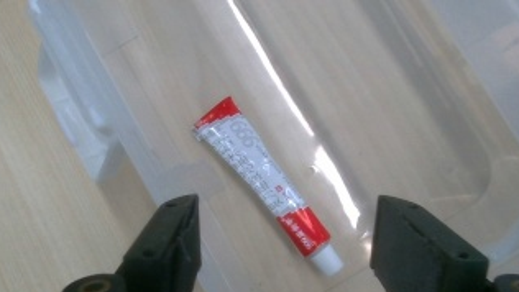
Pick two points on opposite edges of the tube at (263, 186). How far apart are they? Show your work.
Actual size ≈ 13.2 cm
Edge pixels: (209, 111), (328, 275)
Size in pixels = √((328 - 209)² + (275 - 111)²) = 203 px
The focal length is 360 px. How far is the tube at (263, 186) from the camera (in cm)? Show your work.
Depth = focal length × actual size / size in pixels = 360 × 13.2 / 203 = 23.4 cm
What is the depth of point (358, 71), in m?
0.243
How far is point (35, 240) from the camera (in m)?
0.238
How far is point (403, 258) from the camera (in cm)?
8.6
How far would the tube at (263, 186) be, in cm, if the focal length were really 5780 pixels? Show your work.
Depth = focal length × actual size / size in pixels = 5780 × 13.2 / 203 = 375.8 cm
